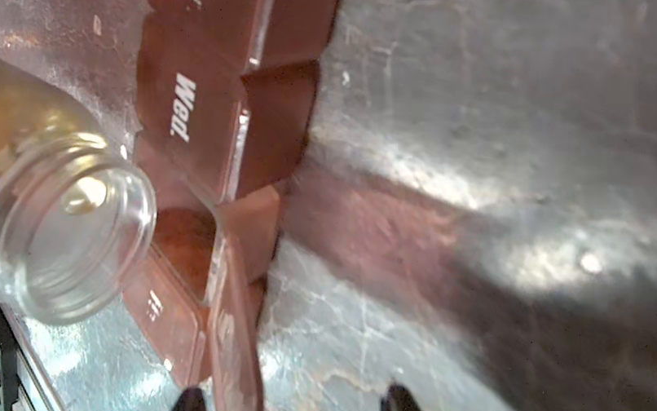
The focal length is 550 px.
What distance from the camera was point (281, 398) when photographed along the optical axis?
160mm

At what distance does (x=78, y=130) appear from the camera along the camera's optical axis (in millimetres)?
119

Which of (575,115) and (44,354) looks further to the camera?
(44,354)

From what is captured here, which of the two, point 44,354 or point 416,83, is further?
point 44,354

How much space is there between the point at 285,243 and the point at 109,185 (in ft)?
0.150

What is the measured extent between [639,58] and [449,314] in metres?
0.055

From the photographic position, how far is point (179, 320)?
140 millimetres

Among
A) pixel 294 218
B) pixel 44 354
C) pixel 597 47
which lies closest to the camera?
pixel 597 47

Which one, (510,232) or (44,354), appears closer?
(510,232)

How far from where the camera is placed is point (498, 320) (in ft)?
0.343

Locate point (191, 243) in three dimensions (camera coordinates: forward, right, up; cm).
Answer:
(14.6, -3.6, -0.9)

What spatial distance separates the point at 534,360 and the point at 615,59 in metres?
0.049

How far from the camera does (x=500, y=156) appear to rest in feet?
0.312

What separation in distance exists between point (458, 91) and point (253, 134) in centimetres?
4.0

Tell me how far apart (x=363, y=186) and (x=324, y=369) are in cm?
4.9

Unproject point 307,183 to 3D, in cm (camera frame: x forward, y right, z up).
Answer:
(13.0, -0.5, 0.6)

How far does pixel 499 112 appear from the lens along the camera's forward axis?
0.093 metres

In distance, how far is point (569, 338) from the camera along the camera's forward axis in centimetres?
9.6

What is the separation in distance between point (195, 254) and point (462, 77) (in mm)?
82

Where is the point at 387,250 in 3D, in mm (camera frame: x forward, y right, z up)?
(118, 12, -8)

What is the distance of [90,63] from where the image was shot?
19.7 cm

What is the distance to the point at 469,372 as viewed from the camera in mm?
112

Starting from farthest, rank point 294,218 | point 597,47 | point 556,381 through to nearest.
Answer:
point 294,218 → point 556,381 → point 597,47
